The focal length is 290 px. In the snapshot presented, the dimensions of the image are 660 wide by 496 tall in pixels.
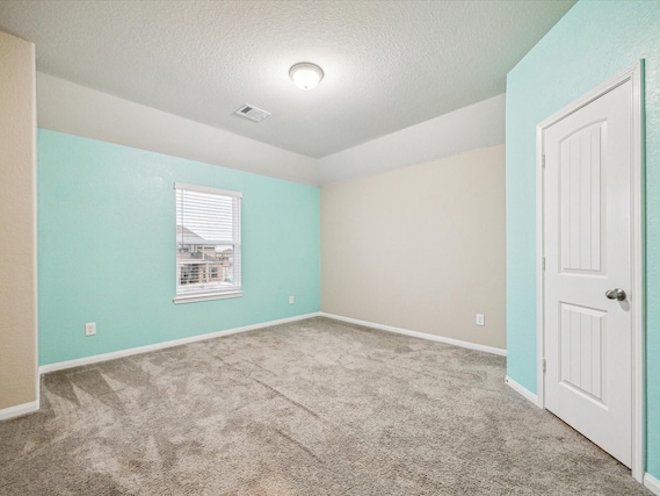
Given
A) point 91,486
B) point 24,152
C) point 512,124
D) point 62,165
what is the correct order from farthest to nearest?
point 62,165, point 512,124, point 24,152, point 91,486

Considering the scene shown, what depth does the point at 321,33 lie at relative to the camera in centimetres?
205

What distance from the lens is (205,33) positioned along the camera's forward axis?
204 cm

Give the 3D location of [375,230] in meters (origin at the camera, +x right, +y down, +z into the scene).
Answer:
(0.72, -0.28, 4.64)

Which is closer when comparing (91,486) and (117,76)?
(91,486)

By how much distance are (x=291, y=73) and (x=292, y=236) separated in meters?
2.91

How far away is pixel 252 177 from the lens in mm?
4510

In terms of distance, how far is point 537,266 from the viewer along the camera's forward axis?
219 centimetres

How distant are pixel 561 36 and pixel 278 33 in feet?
6.23

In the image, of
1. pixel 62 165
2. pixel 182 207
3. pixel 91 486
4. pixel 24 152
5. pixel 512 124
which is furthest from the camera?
pixel 182 207

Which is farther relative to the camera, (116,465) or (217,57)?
(217,57)

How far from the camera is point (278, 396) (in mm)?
2377

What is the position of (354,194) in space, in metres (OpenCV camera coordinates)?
(0.41, -0.90, 4.92)

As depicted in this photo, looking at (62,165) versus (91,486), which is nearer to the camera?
(91,486)

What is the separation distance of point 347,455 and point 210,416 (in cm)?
105

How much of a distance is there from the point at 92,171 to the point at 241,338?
8.66 feet

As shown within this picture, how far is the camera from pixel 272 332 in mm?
4323

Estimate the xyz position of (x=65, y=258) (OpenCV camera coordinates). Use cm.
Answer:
(-274, 11, 298)

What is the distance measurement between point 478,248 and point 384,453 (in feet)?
8.71

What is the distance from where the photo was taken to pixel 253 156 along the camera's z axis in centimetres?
422

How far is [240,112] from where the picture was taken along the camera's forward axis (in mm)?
3177

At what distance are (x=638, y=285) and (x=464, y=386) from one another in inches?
60.3

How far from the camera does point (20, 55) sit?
2.06 metres
